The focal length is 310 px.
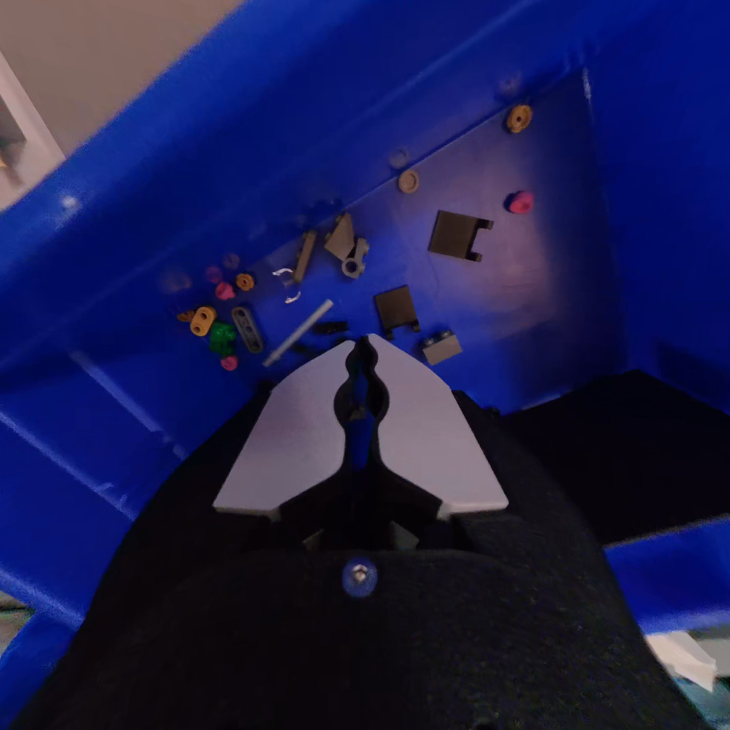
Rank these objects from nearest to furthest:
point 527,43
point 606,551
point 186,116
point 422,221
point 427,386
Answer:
1. point 186,116
2. point 527,43
3. point 427,386
4. point 422,221
5. point 606,551

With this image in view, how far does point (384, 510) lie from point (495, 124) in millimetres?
135

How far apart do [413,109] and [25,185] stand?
15.9 centimetres

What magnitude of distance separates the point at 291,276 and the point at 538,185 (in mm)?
106

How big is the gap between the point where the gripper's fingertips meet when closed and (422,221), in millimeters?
58

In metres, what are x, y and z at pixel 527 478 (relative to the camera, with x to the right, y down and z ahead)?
(0.037, 0.026, 0.069)

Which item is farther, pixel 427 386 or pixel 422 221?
pixel 422 221

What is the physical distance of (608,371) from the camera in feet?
0.510

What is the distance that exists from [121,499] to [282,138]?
0.375 ft

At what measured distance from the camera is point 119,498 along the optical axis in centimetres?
9.8

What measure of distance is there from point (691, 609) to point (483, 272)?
22.2cm

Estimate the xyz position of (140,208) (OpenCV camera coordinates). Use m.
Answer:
(-0.030, -0.021, 0.041)

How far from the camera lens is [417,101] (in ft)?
0.199

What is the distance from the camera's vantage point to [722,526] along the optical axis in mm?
149

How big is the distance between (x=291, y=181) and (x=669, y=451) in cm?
15.4

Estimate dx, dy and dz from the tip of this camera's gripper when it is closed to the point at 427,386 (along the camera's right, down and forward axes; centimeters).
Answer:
(2.1, 1.6, -4.7)

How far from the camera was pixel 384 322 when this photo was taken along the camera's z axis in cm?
14.3

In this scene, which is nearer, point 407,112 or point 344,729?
point 344,729

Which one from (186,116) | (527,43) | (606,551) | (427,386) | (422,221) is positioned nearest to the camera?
(186,116)

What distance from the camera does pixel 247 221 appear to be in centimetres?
7.4

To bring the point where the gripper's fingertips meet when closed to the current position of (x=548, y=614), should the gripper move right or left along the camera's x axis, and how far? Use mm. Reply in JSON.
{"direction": "right", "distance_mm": 28}

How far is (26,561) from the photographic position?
0.250 ft

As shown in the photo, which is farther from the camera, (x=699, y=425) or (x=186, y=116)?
(x=699, y=425)

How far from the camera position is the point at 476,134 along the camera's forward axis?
0.369 ft

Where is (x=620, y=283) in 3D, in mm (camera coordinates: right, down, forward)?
(112, -36, 135)

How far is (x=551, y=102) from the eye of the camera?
4.25 inches

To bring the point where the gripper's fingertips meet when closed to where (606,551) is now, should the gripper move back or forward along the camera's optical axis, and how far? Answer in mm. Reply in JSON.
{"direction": "forward", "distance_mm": 63}
